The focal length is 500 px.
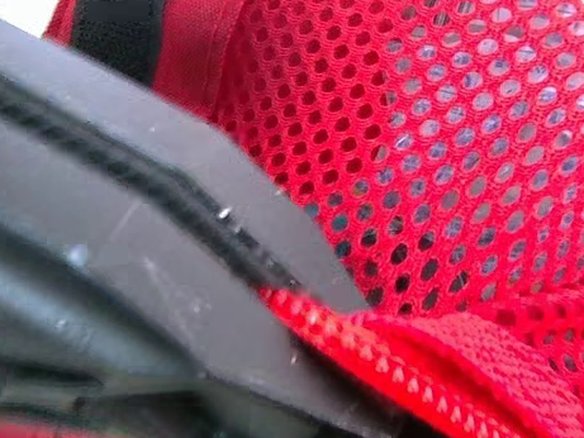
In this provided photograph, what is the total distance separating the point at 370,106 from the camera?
3.56 inches

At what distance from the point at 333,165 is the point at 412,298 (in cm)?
2.8

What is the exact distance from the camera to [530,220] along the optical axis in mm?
83

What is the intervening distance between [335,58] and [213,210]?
0.05m

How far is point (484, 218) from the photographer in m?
0.08

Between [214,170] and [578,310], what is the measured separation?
6.6 cm

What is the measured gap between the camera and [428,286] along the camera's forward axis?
0.08 m

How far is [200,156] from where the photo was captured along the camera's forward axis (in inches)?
2.47

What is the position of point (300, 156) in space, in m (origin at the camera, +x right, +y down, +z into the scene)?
(0.002, -0.011, 0.090)

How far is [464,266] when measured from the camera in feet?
0.27

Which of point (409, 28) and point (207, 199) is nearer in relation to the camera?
point (207, 199)

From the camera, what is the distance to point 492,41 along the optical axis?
0.290 feet

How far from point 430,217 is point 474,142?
1.7cm

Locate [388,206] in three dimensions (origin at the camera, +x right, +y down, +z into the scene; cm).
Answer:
(1.7, -0.2, 8.7)

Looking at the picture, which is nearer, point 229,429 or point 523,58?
point 229,429

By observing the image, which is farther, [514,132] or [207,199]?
[514,132]

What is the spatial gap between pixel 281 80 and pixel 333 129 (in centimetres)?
1.7

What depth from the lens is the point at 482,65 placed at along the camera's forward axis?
8.9 cm

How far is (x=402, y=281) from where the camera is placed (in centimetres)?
8.1

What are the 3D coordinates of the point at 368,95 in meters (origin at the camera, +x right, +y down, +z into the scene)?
(0.014, -0.023, 0.090)
